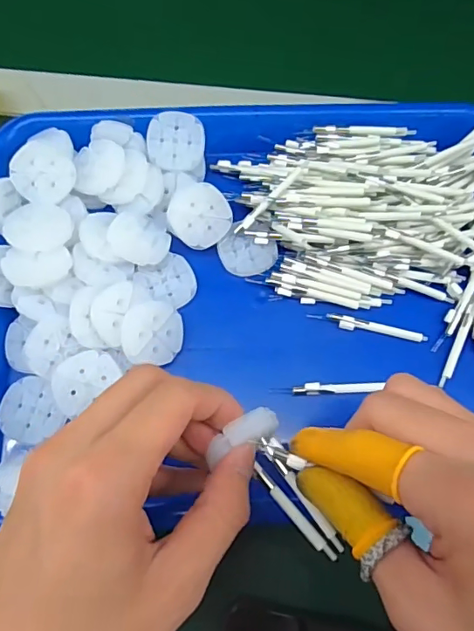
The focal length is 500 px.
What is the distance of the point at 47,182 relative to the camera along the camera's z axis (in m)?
0.288

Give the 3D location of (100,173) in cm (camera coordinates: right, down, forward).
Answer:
(-8.0, -8.4, 29.2)

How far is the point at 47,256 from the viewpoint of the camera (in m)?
0.273

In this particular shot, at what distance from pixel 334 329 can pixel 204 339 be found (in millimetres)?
77

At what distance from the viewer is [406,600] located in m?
0.177

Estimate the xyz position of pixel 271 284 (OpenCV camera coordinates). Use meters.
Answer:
(0.021, -0.019, 0.301)

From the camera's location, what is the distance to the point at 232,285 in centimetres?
29.9

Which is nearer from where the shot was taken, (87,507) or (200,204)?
(87,507)

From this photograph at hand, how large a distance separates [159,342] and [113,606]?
13.4 cm

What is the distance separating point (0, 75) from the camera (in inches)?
12.75

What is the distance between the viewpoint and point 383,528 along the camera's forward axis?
0.190 metres

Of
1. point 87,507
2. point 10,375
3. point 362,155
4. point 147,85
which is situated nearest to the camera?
point 87,507

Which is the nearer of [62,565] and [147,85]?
[62,565]

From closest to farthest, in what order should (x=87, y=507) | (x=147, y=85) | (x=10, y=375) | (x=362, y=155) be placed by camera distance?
(x=87, y=507)
(x=10, y=375)
(x=362, y=155)
(x=147, y=85)

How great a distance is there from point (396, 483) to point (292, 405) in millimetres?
112

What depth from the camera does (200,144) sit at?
0.310 m

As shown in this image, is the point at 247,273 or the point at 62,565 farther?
the point at 247,273

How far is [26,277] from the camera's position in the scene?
0.267m

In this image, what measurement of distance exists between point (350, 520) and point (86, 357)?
15.6cm

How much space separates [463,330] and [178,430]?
194 mm

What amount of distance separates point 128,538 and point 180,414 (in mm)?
44

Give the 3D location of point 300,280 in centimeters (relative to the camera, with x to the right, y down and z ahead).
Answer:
(3.8, -2.1, 29.4)

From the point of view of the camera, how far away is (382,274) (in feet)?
0.971
